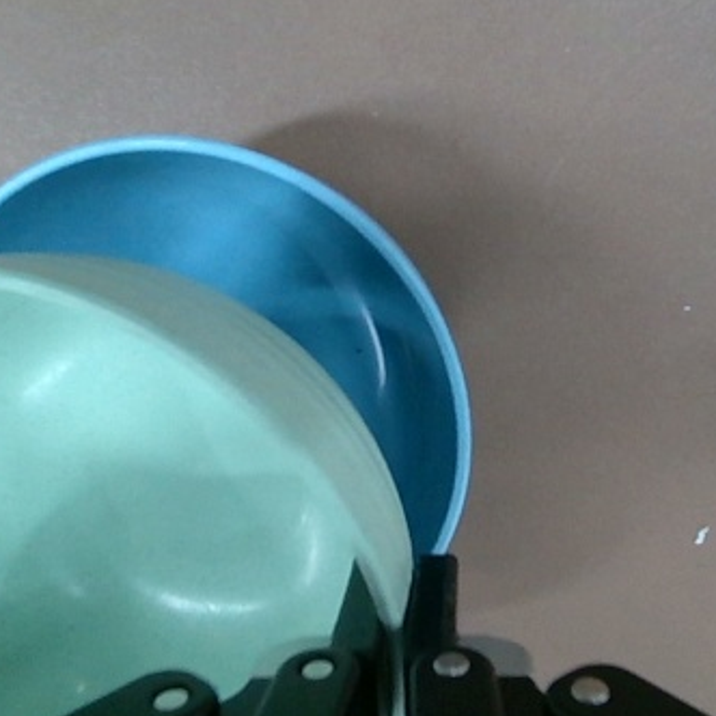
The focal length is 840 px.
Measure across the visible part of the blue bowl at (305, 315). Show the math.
Physical span ≈ 11.0 cm
Edge pixels: (40, 164), (471, 431)
Apparent span = sqrt((471 - 40)^2 + (431 - 164)^2) = 507 px
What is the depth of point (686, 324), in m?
0.231
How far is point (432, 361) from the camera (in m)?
0.218
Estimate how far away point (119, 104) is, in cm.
22.7
